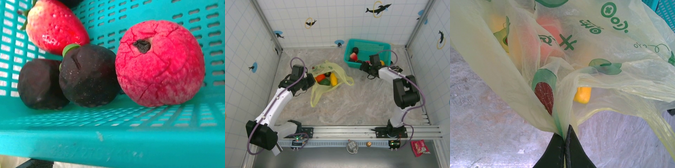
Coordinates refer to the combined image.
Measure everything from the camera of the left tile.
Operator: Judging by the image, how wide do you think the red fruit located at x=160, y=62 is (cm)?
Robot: About 6.3 centimetres across.
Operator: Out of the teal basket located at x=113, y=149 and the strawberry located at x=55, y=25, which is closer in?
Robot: Should be the teal basket.
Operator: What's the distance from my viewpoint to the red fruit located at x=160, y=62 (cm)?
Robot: It's about 10.7 centimetres away.
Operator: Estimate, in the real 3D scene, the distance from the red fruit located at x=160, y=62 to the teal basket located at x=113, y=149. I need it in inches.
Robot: roughly 2.7 inches
